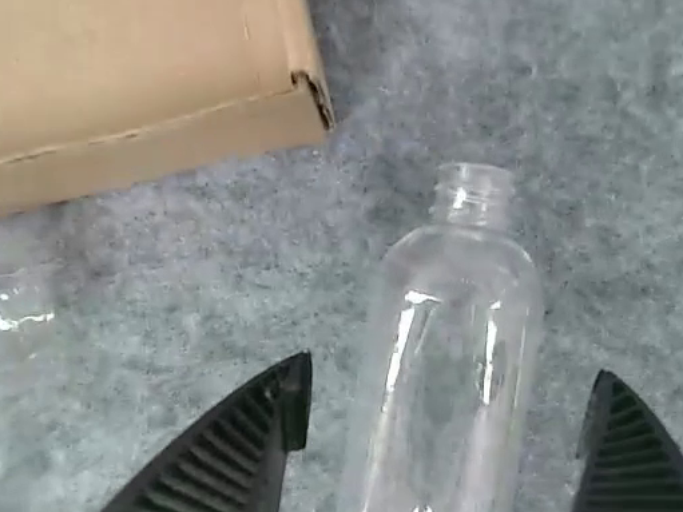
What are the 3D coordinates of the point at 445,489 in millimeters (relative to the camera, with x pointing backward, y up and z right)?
(-172, -67, 30)

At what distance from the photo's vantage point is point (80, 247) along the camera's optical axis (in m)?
0.181

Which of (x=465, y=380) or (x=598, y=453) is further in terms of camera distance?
(x=465, y=380)

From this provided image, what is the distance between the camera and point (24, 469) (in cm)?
18.2

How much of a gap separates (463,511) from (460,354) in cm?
4.5

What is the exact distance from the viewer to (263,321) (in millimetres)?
175

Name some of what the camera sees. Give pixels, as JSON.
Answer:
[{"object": "uncapped clear bottle", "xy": [441, 385]}]

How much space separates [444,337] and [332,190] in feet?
0.173

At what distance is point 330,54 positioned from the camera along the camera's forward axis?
0.172 meters

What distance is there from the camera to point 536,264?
0.169m

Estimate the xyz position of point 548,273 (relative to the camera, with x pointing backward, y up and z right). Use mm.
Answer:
(-168, -5, 58)

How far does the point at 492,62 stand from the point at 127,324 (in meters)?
0.127

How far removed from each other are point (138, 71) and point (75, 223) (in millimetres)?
52

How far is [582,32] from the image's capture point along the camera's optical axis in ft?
0.544

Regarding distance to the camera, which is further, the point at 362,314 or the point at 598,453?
the point at 362,314

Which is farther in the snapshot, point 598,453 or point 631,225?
point 631,225

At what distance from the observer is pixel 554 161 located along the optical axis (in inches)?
6.59

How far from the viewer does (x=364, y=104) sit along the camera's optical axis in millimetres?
171
